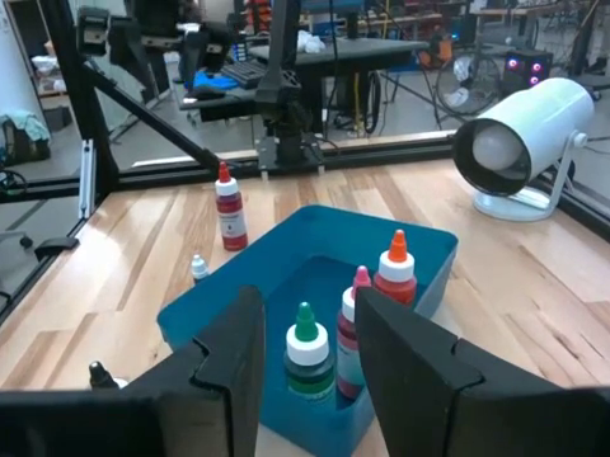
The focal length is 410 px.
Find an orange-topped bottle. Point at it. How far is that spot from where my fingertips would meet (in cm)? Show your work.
Where the fingertips would meet: at (310, 301), depth: about 10.9 cm
Orange-topped bottle: at (394, 278), depth: about 32.7 cm
Forward = object depth - fingertip depth = 32.7 - 10.9 = 21.8 cm
Right of the fingertips: about 8.7 cm
Down from the fingertips: about 1.9 cm
Straight-line distance = sqrt(forward^2 + right^2 + down^2) = sqrt(21.8^2 + 8.7^2 + 1.9^2) = 23.5 cm
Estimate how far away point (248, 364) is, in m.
0.07
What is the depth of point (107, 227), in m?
0.67
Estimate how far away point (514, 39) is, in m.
4.19
